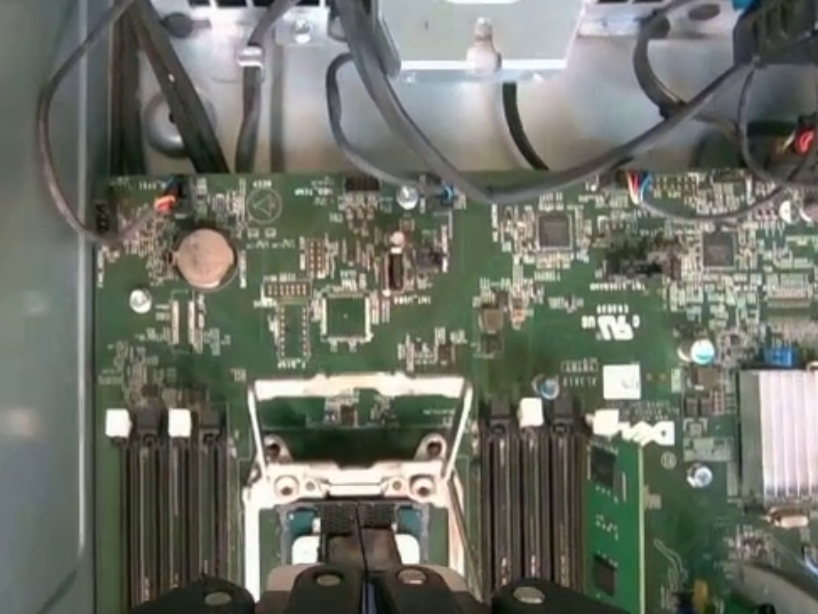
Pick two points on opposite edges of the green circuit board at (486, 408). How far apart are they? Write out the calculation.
True size ≈ 22.6 cm
Edges: (96, 401), (740, 413)
Size in the image = √((740 - 96)² + (413 - 401)²) = 644 px
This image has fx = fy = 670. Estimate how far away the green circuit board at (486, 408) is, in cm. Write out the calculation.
Distance = focal length · true size / size in the image = 670 · 22.6 / 644 = 23.5 cm
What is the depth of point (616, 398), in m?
0.233
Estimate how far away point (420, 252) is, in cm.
23.2
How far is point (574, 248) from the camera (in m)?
0.235
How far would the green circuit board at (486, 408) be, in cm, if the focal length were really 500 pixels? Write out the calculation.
Distance = focal length · true size / size in the image = 500 · 22.6 / 644 = 17.5 cm
